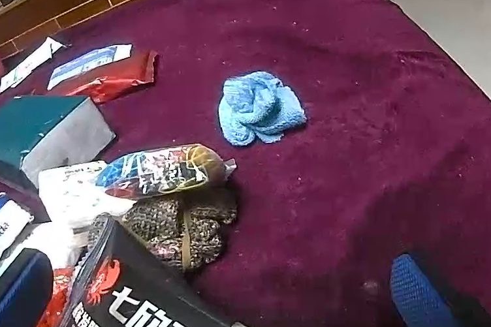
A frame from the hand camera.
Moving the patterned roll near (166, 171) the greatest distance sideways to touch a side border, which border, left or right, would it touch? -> right
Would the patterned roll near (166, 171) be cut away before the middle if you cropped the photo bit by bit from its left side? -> yes
